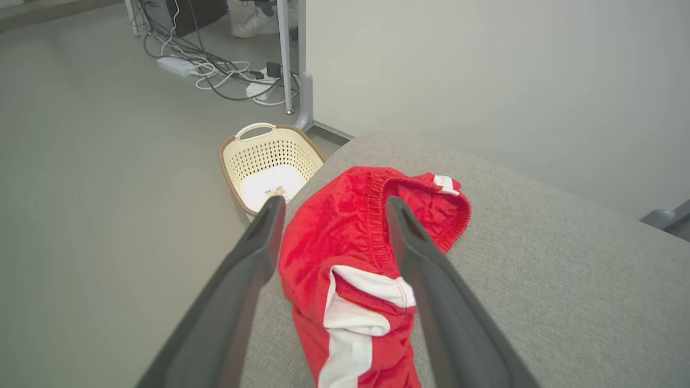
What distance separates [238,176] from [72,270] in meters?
0.53

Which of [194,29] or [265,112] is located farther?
[194,29]

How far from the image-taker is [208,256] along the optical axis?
0.75m

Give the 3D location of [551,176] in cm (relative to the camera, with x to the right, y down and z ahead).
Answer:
(50.1, -1.8, 63.5)

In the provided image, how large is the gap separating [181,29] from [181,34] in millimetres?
28

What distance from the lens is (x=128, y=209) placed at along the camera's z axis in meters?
0.84

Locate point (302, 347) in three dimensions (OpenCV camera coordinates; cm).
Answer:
(-3.8, 14.2, 22.6)

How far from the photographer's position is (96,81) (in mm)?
1329

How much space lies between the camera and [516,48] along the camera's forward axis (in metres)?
0.52

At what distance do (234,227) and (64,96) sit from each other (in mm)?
1282

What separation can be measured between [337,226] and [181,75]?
153.8cm

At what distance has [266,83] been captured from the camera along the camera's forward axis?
50.61 inches

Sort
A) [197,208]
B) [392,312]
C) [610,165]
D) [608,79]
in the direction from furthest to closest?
[197,208] → [610,165] → [608,79] → [392,312]

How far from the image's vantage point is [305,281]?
0.23 m

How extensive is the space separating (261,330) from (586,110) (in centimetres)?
69.0

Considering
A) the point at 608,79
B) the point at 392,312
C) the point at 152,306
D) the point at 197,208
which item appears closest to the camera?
the point at 392,312

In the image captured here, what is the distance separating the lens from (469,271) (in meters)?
0.28

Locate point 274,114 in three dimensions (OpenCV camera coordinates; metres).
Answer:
(-0.317, -0.308, 1.168)

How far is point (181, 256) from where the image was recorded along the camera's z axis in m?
0.74

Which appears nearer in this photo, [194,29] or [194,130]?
[194,130]

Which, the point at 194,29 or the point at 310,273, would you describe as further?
the point at 194,29

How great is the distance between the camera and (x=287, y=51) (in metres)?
0.96

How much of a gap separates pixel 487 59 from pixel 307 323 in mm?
613
